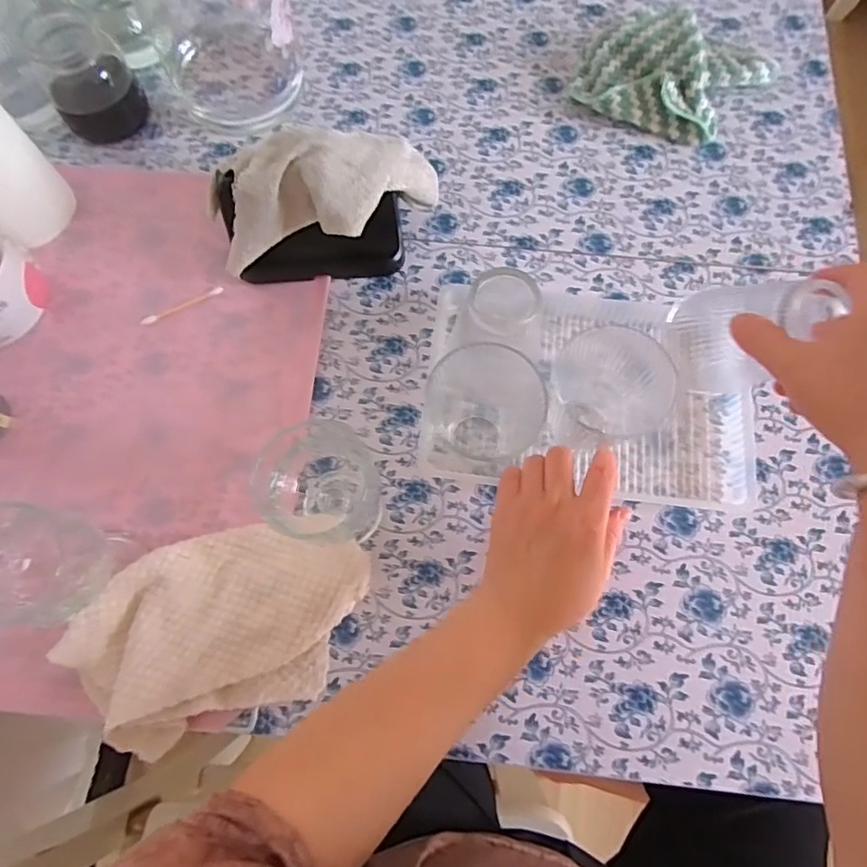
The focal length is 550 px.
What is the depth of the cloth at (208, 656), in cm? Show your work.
Edges: (55, 664), (361, 548)
Actual size: about 21.7 cm
Apparent size = sqrt((361 - 55)^2 + (664 - 548)^2) = 327 px
Distance = focal length * actual size / apparent size = 550 * 21.7 / 327 = 36.5 cm
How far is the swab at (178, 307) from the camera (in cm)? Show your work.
Edges: (140, 324), (222, 288)
Actual size: about 7.4 cm
Apparent size = sqrt((222 - 140)^2 + (324 - 288)^2) = 90 px
Distance = focal length * actual size / apparent size = 550 * 7.4 / 90 = 45.2 cm
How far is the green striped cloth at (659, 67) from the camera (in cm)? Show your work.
Edges: (584, 51), (716, 134)
Actual size: about 14.4 cm
Apparent size = sqrt((716 - 584)^2 + (134 - 51)^2) = 156 px
Distance = focal length * actual size / apparent size = 550 * 14.4 / 156 = 50.8 cm
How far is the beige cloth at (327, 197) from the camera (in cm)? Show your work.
Edges: (212, 216), (412, 146)
Actual size: about 15.8 cm
Apparent size = sqrt((412 - 212)^2 + (216 - 146)^2) = 212 px
Distance = focal length * actual size / apparent size = 550 * 15.8 / 212 = 41.0 cm
